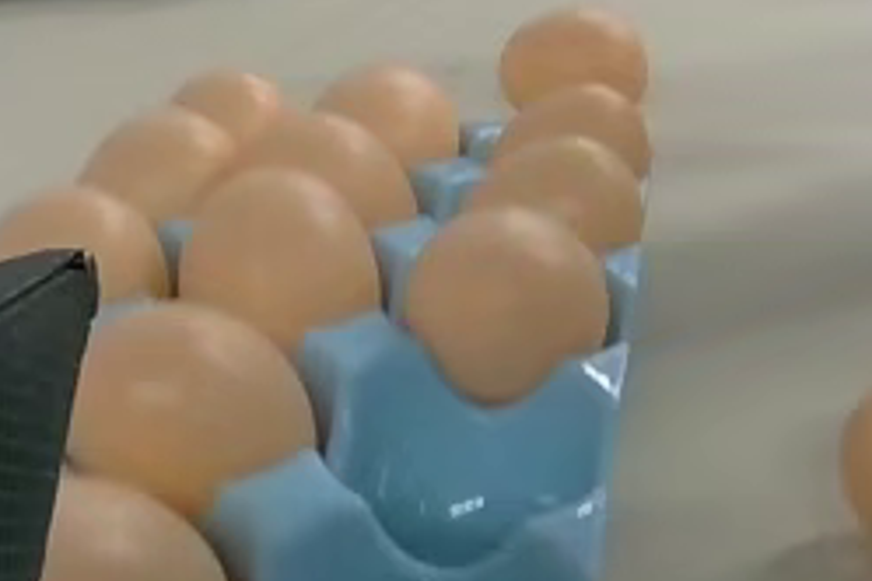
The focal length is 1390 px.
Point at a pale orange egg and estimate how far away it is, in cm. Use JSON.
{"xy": [274, 257], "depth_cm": 26.7}
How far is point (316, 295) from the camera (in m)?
0.267
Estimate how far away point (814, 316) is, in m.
0.333
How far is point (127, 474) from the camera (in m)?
0.214
